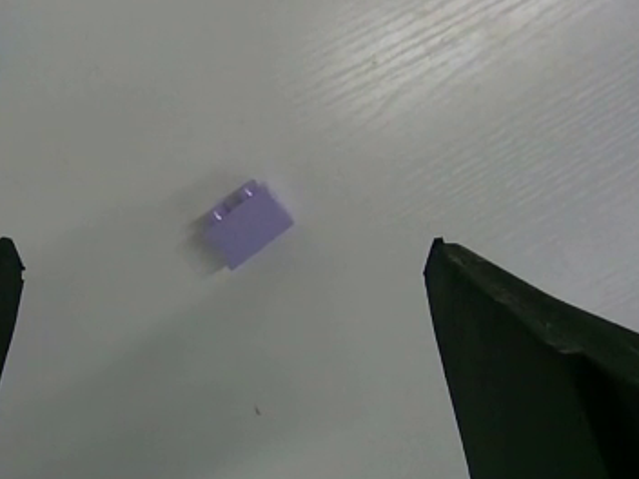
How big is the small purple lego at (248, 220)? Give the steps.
True size ≈ 3.1 cm
Edges: (213, 248), (274, 200)
Apparent size = √((274 - 213)² + (248 - 200)²) = 78 px
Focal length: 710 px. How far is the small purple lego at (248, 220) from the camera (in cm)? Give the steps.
Distance from the camera = focal length · true size / apparent size = 710 · 3.1 / 78 = 28.2 cm
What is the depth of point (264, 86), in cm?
31.0
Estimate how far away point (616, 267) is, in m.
0.307
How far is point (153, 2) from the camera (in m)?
0.311
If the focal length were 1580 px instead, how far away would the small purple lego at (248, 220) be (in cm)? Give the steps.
Distance from the camera = focal length · true size / apparent size = 1580 · 3.1 / 78 = 62.8 cm
